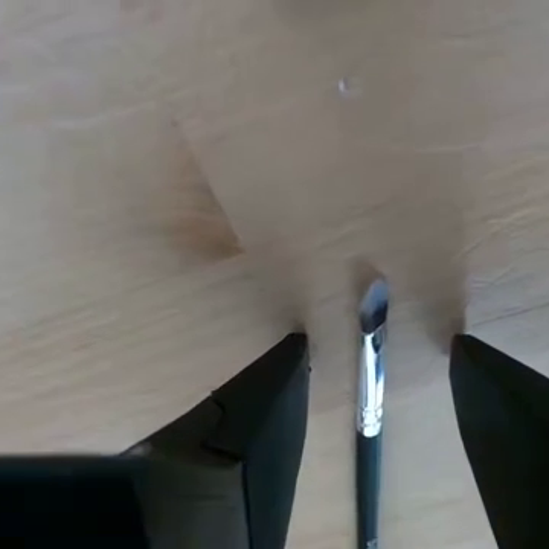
Input: How far laterally do the gripper fingers have to travel to be aligned with the thin dark paintbrush at (371, 383)?
Output: 0.3 cm left, approximately.
Input: wrist view, how much up or down to line the jaws with the thin dark paintbrush at (371, 383)?
Output: Nudge it 0.7 cm down.
